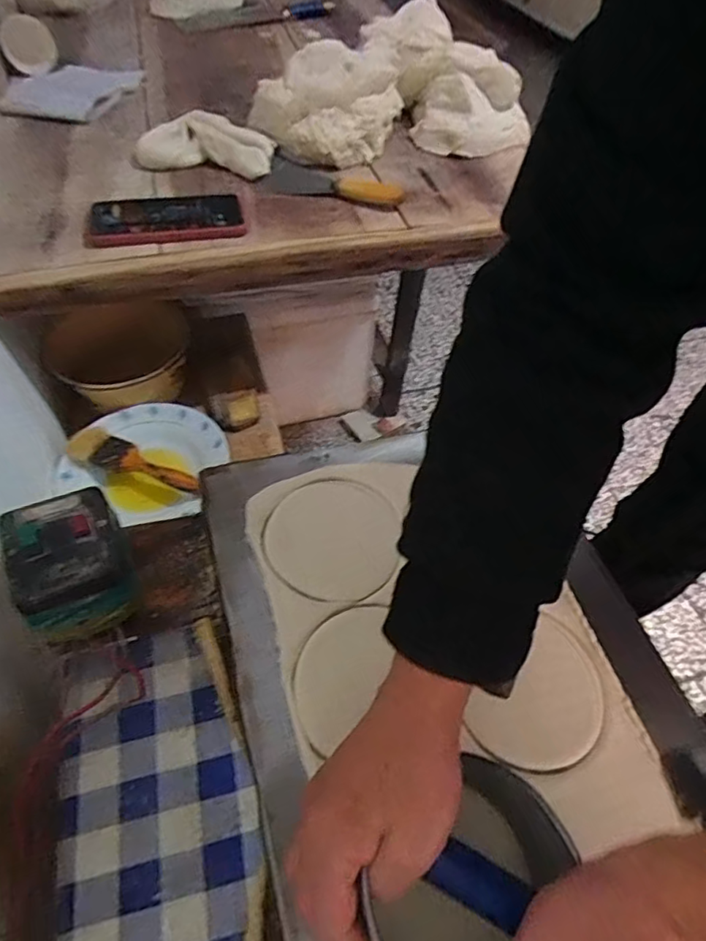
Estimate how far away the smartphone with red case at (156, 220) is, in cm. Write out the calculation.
Opposite edges: (85, 226), (244, 216)
Actual size ≈ 17.8 cm
Size in the image = √((244 - 85)² + (226 - 216)²) = 159 px
Focal length ≈ 560 px
Depth = focal length · actual size / size in the image = 560 · 17.8 / 159 = 62.7 cm
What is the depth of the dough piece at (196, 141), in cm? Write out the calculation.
Opposite edges: (138, 139), (274, 153)
Actual size ≈ 17.1 cm
Size in the image = √((274 - 138)² + (153 - 139)²) = 137 px
Depth = focal length · actual size / size in the image = 560 · 17.1 / 137 = 69.9 cm
